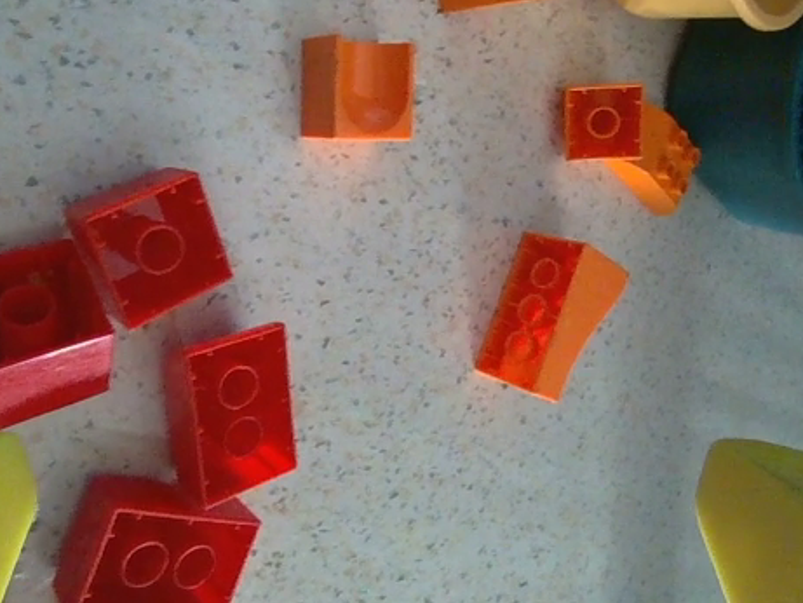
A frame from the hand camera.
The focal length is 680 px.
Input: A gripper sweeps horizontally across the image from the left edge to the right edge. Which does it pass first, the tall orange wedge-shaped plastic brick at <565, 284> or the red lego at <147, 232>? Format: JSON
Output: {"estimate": "the red lego"}
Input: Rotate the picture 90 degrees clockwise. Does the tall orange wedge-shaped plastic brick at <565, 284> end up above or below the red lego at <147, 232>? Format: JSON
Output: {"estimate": "below"}
